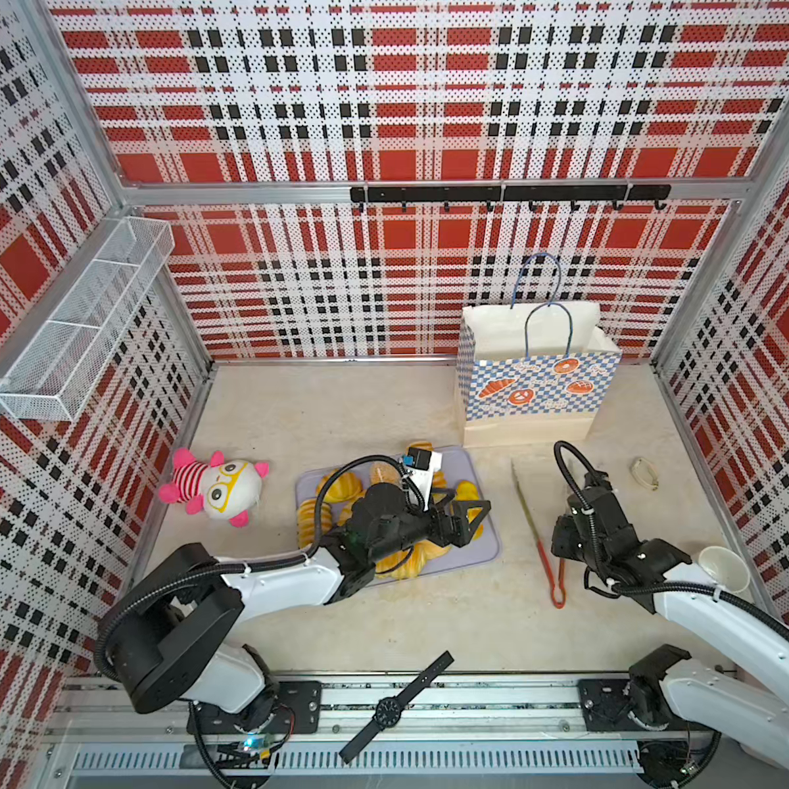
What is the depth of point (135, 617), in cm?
45.4
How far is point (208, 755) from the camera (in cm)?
70.8
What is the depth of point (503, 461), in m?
1.020
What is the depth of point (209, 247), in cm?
102.2
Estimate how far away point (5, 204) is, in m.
0.676
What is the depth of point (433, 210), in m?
0.967
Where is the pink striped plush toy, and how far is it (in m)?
(219, 487), 0.917 m
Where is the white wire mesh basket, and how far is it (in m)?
(52, 379), 0.692 m
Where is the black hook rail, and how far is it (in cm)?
(445, 195), 89.9 cm
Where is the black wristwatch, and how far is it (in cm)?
(389, 711), 74.1 cm
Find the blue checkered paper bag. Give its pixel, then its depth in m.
(534, 367), 0.888 m
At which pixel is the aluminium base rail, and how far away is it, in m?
(455, 726), 0.740 m
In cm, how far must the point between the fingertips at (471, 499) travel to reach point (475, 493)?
17.6
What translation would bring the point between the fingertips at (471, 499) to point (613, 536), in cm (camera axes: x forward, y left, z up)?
-15.3, -17.3, -2.1
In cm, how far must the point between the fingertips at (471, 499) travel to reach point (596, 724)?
37.9
